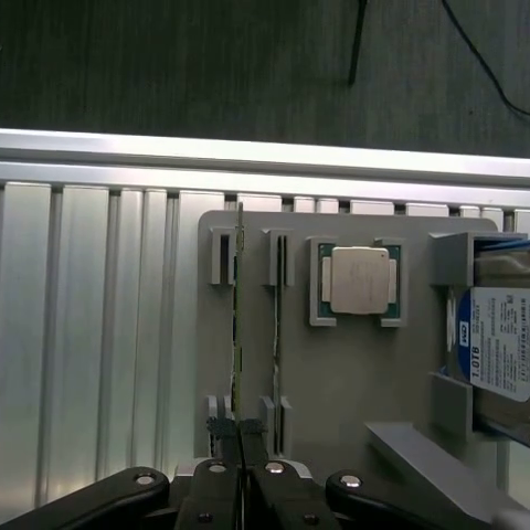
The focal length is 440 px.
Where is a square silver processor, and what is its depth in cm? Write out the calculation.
Location: (359, 267)
Opposite edges: (360, 247), (360, 314)
Apparent size = 314 − 247 = 67 px
True size ≈ 4.3 cm
Distance = focal length × true size ÷ apparent size = 440 × 4.3 ÷ 67 = 28.2 cm
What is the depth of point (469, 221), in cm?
30.1
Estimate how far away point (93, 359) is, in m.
0.294
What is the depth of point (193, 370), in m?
0.294
